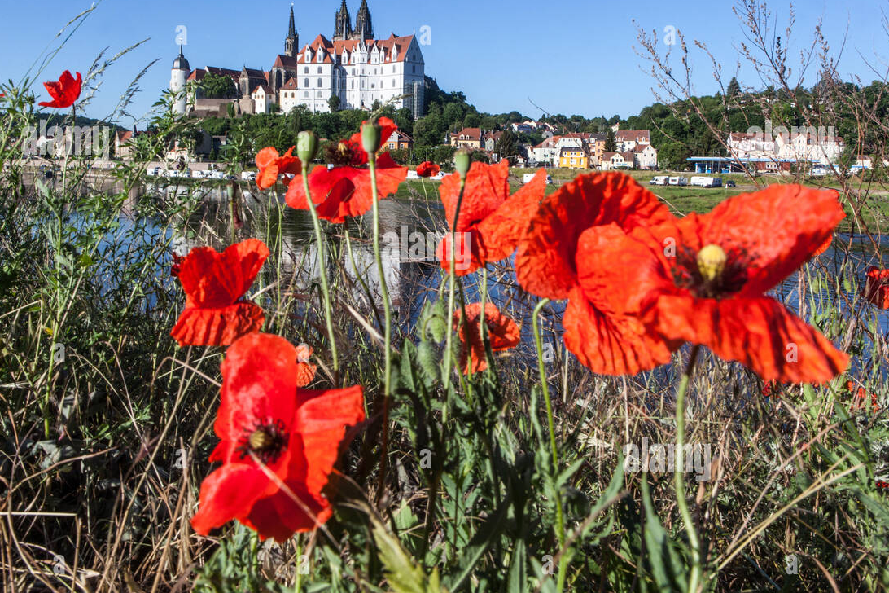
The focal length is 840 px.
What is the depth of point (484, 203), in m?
0.365
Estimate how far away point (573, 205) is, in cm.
28.9
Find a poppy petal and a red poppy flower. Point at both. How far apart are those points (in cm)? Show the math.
Poppy petal: at (753, 336), depth ≈ 24.5 cm
Red poppy flower: at (727, 279), depth ≈ 26.5 cm
Difference in the image plane ≈ 1.7 cm
Depth difference = 26.5 - 24.5 = 2.0 cm
Total distance = sqrt(difference in the image plane^2 + depth difference^2) = sqrt(1.7^2 + 2.0^2) = 2.6 cm
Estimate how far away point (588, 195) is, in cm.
29.0
